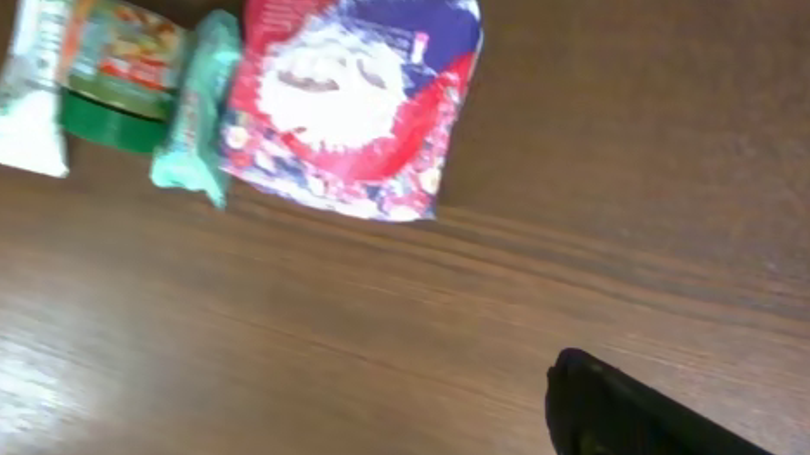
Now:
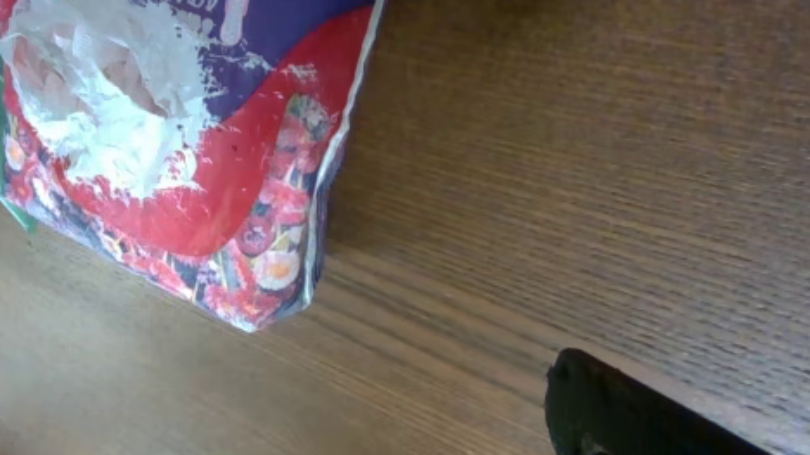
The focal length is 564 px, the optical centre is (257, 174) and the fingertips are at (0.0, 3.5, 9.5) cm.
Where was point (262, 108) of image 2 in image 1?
[431, 92]
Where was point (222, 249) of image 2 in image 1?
[401, 172]
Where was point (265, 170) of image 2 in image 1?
[431, 123]
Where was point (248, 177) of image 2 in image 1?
[422, 128]
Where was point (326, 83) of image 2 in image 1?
[460, 83]
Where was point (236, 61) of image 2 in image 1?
[419, 70]
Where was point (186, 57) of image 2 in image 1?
[394, 68]
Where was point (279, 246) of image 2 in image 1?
[435, 167]
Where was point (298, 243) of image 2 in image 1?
[443, 166]
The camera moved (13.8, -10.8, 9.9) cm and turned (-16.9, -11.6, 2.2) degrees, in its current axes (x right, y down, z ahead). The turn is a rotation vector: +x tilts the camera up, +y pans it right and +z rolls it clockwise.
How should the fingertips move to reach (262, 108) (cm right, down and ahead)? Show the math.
In image 1: (431, 92)
Lens distortion: small
With the camera's turn undone = (431, 92) rotated by (16.9, 11.6, -2.2) degrees = (585, -120)
Disparity in x = 585 − 262 = 323 px
Pixels from centre = 585 − 257 = 328 px
Depth = (focal length × move right − pixels from centre × move ahead) / disparity = (564 × 13.8 − 328 × 9.9) / 323 = (7783.2 − 3247.2) / 323 = 4536 / 323 = 14.0 cm
Right of the camera = (x − centre x) × depth / focal length = (262 − 257) × 14.0 / 564 = 0.1 cm
Down from the camera = (y − centre y) × depth / focal length = (108 − 174) × 14.0 / 564 = -1.6 cm
From the fingertips = (right, down, depth) − fingertips = (0.1, -1.6, 14.0) − (0.0, 3.5, 9.5) = (0.1, -5.1, 4.5) cm
Between the fingers? no
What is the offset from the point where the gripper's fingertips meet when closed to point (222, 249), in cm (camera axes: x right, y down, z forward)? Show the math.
In image 1: (401, 172)
Lens distortion: small
With the camera's turn undone = (401, 172) rotated by (16.9, 11.6, -2.2) degrees = (539, -16)
Disparity in x = 539 − 222 = 317 px
Pixels from centre = 539 − 257 = 282 px
Depth = (focal length × move right − pixels from centre × move ahead) / disparity = (564 × 13.8 − 282 × 9.9) / 317 = (7783.2 − 2791.8) / 317 = 4991.4 / 317 = 15.7 cm
Right of the camera = (x − centre x) × depth / focal length = (222 − 257) × 15.7 / 564 = -1.0 cm
Down from the camera = (y − centre y) × depth / focal length = (249 − 174) × 15.7 / 564 = 2.1 cm
From the fingertips = (right, down, depth) − fingertips = (-1.0, 2.1, 15.7) − (0.0, 3.5, 9.5) = (-1.0, -1.4, 6.2) cm
Between the fingers? no
